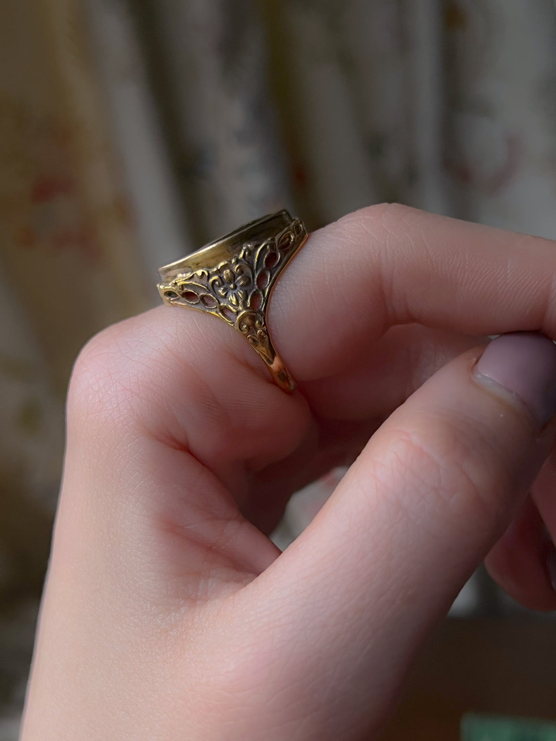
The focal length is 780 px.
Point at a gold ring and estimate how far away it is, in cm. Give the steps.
Location: (239, 280)
Edges: (230, 326), (257, 219)
Apparent size = sqrt((257 - 230)^2 + (326 - 219)^2) = 110 px
Actual size ≈ 1.6 cm
Depth = focal length * actual size / apparent size = 780 * 1.6 / 110 = 11.3 cm
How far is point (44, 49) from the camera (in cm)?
13.7
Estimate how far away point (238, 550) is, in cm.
10.4
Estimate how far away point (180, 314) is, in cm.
11.7
